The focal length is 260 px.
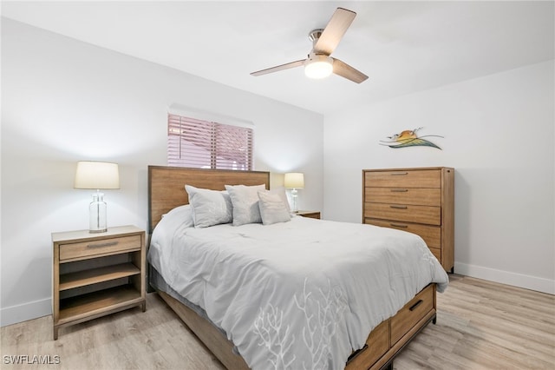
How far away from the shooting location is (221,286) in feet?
5.01

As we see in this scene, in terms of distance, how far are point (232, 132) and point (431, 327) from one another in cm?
305

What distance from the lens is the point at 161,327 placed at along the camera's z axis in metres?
2.06

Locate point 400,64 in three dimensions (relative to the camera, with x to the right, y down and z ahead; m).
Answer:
(1.36, -1.34, 2.87)

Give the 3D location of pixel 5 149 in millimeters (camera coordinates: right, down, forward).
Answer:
(-2211, -286, 2096)

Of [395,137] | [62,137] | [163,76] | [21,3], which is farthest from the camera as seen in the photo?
[395,137]

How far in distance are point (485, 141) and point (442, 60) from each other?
1.20m

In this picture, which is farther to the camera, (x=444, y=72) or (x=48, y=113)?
(x=444, y=72)

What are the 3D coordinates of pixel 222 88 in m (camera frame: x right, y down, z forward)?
(-0.73, -1.29, 3.43)

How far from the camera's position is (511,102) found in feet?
9.91

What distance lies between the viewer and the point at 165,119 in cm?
293

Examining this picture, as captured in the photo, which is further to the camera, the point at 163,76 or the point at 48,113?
the point at 163,76

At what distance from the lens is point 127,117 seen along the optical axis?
2676mm

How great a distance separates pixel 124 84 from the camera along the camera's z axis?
2662mm

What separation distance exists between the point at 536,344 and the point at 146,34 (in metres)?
3.96

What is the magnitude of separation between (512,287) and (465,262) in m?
0.50

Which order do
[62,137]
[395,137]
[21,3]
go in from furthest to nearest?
[395,137] → [62,137] → [21,3]

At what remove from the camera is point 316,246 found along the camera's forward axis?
167 cm

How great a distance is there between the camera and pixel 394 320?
161 cm

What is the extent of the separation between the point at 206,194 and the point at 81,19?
5.82 ft

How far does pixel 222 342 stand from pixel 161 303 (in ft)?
4.08

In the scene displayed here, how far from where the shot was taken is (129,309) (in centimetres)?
237

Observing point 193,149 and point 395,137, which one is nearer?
point 193,149
